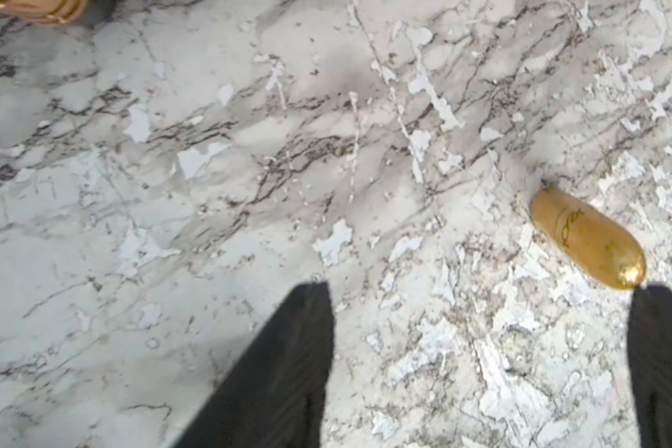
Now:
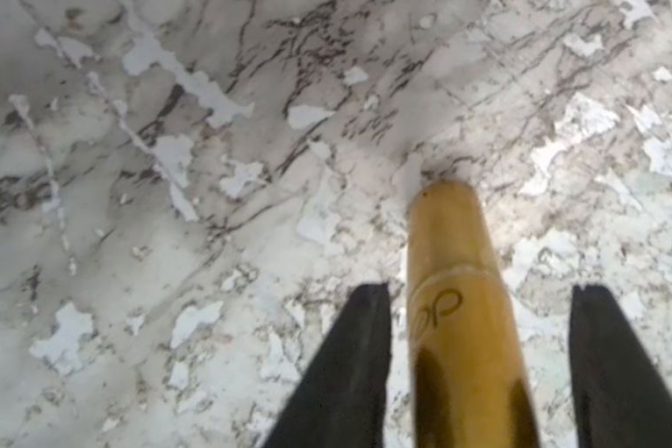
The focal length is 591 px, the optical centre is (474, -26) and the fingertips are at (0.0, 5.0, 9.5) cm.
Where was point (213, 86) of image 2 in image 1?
[448, 107]
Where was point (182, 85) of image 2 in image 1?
[433, 104]
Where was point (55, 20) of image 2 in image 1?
[383, 57]
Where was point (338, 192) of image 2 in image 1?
[496, 182]
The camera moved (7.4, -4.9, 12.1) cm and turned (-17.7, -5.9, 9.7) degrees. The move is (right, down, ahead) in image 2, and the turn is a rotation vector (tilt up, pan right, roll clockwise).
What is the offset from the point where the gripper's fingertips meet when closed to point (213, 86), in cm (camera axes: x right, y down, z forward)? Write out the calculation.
Match in image 1: (448, 107)
Lens distortion: small
With the camera's turn undone = (448, 107) rotated by (17.7, 5.9, -9.7) degrees = (516, -80)
Parallax in x = 516 - 213 = 303 px
Pixels from centre = 516 - 474 = 42 px
Depth = (focal length × move right - pixels from centre × move ahead) / parallax = (591 × 7.4 - 42 × 12.1) / 303 = (4373.4 - 508.2) / 303 = 3865.2 / 303 = 12.8 cm
Right of the camera ≈ -5.6 cm
Down from the camera ≈ 2.2 cm
From the fingertips = (right, down, depth) - fingertips = (-5.6, 2.2, 12.8) - (0.0, 5.0, 9.5) = (-5.6, -2.8, 3.3) cm
If I closed now, would that point be between the fingertips? no
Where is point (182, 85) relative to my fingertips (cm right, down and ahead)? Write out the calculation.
Match in image 1: (433, 104)
Lens distortion: small
With the camera's turn undone = (433, 104) rotated by (17.7, 5.9, -9.7) degrees = (501, -80)
Parallax in x = 501 - 182 = 319 px
Pixels from centre = 501 - 474 = 27 px
Depth = (focal length × move right - pixels from centre × move ahead) / parallax = (591 × 7.4 - 27 × 12.1) / 319 = (4373.4 - 326.7) / 319 = 4046.7 / 319 = 12.7 cm
Right of the camera ≈ -6.3 cm
Down from the camera ≈ 2.2 cm
From the fingertips = (right, down, depth) - fingertips = (-6.3, 2.2, 12.7) - (0.0, 5.0, 9.5) = (-6.3, -2.8, 3.2) cm
If I closed now, would that point be between the fingertips? no
